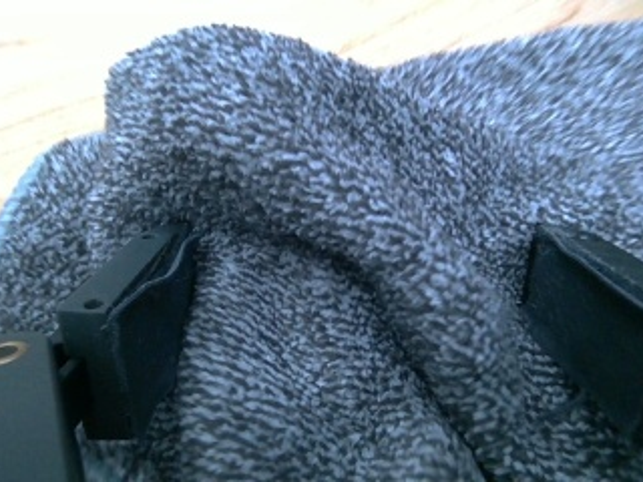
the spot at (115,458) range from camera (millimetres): 78
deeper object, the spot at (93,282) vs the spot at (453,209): spot at (453,209)
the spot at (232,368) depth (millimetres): 81
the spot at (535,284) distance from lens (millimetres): 91
